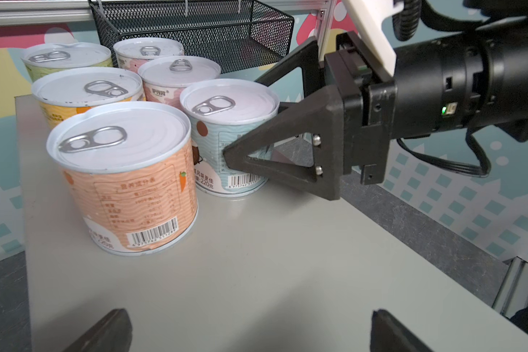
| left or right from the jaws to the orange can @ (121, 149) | Left. |
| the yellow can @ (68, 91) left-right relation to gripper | Left. |
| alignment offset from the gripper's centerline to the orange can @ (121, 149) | Left: 7 cm, up: 5 cm. |
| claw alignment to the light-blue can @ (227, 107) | Left: 1 cm, up: 6 cm. |
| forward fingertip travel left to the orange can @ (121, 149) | 6 cm. |
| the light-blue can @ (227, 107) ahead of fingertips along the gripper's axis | 12 cm. |
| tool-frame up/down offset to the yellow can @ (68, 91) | Up: 7 cm. |
